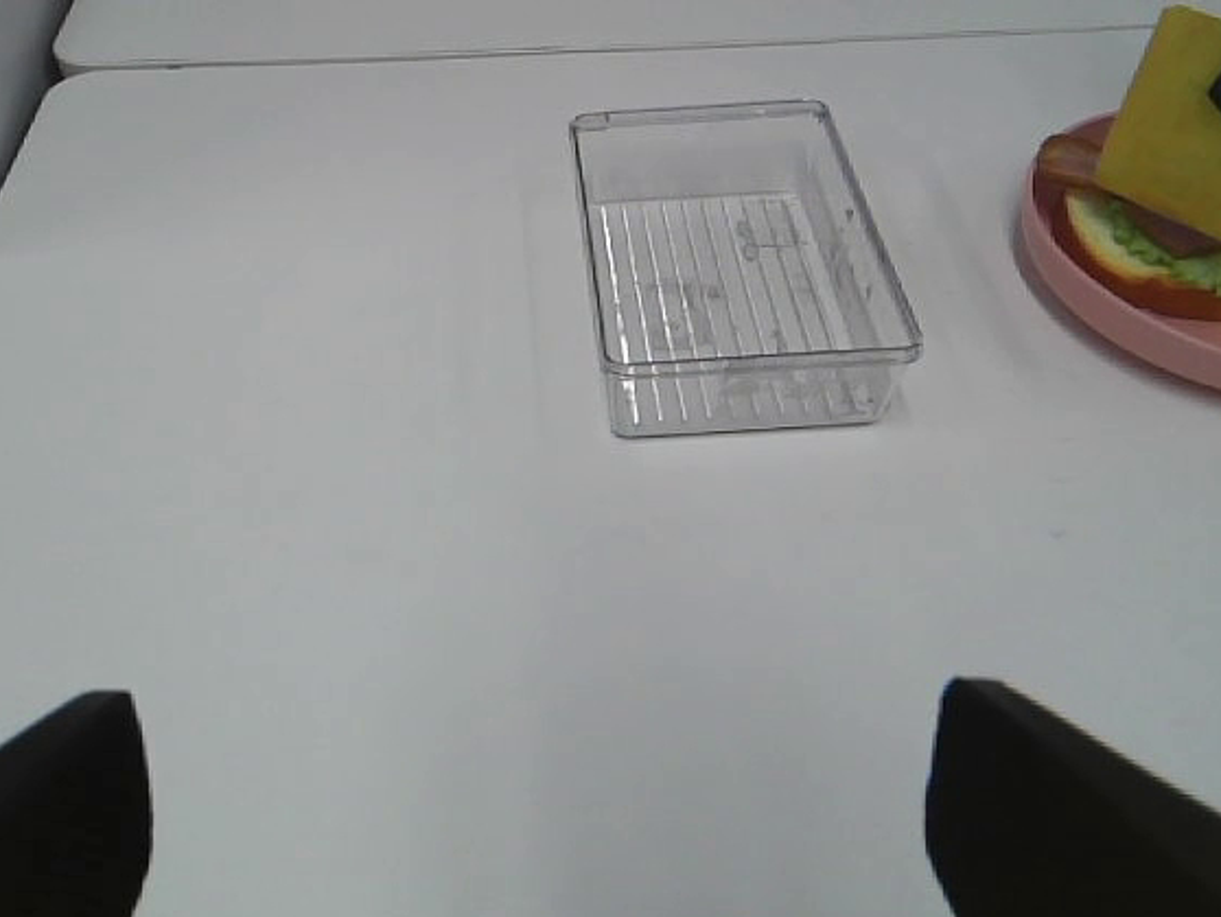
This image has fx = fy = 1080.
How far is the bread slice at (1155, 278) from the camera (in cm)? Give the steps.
True span ≈ 8.5 cm
Edges: (1061, 208), (1208, 318)
Span in pixels = √((1208 − 1061)² + (318 − 208)²) = 184 px
Distance from the camera = focal length × true span ÷ span in pixels = 1080 × 8.5 ÷ 184 = 49.9 cm
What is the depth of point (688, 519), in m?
0.450
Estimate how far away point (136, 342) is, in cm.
52.5
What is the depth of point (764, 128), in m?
0.568
